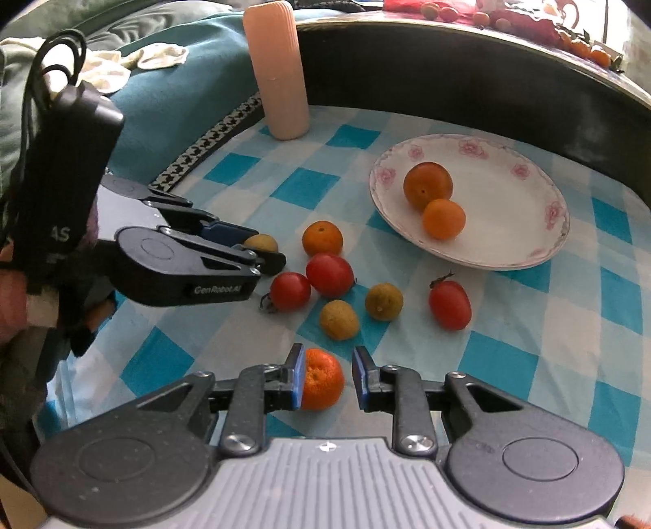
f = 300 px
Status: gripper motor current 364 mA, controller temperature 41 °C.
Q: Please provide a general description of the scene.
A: A table covered with a checked cloth holds scattered small fruits and tomatoes, along with a floral-patterned plate bearing two orange fruits. A dark gripper extends across the bottom of the view, and a second gripper reaches in from the left. Fabric items and a peach-coloured container are visible towards the top.
Q: Camera-to-small mandarin at <322, 385> range? Report lengths in mm. Return JSON.
A: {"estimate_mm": 155}
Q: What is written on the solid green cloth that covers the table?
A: The cloth covering the table is not solid green; it has a blue and white checked pattern.
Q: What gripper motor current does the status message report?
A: The reported gripper motor current is 364 mA.
Q: What is the distance between the camera and the surface at <510, 188>? Report lengths in mm. Return JSON.
A: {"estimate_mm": 243}
Q: How much distance separates the camera from the surface at <383, 486>? Report lengths in mm. Return JSON.
A: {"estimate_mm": 45}
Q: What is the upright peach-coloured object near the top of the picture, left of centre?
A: It is a smooth, peach-coloured container resembling a bottle or tube.
